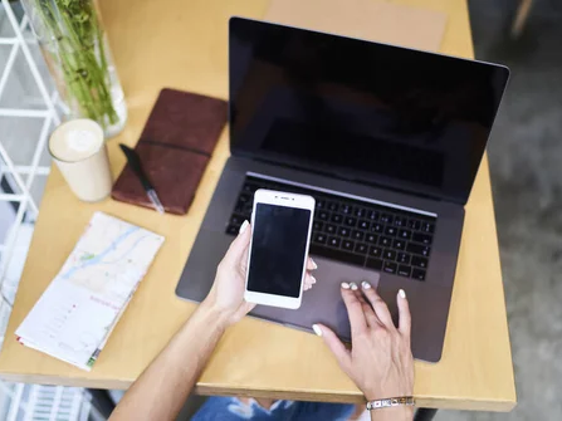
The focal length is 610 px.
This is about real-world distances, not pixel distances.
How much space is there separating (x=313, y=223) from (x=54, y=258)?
15.6 inches

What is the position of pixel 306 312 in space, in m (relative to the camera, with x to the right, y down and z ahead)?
(0.04, 0.14, 0.86)

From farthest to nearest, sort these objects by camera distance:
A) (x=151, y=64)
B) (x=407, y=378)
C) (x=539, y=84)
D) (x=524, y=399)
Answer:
(x=539, y=84)
(x=524, y=399)
(x=151, y=64)
(x=407, y=378)

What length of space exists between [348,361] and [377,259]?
16 centimetres

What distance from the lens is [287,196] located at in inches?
32.6

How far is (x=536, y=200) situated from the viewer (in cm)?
178

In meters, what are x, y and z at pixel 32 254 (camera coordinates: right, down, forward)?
(-0.38, 0.07, 0.91)

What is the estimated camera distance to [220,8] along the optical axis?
3.81 ft

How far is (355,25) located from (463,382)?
2.10 feet

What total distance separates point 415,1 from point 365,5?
0.10 m

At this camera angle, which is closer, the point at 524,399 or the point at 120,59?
the point at 120,59

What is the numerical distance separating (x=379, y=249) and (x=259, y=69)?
32 cm

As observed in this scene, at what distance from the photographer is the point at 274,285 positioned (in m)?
0.81

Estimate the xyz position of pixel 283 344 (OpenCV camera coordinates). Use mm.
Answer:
(3, 187, 844)

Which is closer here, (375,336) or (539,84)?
(375,336)

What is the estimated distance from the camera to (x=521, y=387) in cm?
152

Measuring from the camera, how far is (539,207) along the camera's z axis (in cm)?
177

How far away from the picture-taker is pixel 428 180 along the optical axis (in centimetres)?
93

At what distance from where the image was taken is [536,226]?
5.71ft

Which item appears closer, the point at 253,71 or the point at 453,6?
the point at 253,71

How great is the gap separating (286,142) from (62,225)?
37 centimetres

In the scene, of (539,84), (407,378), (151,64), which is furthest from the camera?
(539,84)

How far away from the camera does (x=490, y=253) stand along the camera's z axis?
3.02 ft
